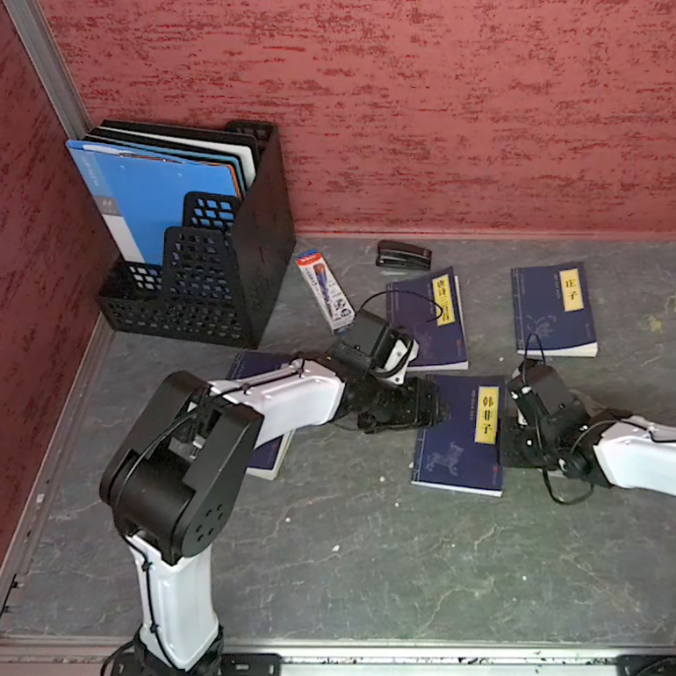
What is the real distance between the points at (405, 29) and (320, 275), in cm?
44.6
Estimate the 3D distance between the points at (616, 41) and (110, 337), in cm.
95.7
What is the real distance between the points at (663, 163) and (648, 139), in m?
0.067
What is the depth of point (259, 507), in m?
0.899
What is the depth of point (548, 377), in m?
0.752
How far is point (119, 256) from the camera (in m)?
1.065
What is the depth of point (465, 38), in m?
0.939
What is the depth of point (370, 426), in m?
0.883
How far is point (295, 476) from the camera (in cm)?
92.9
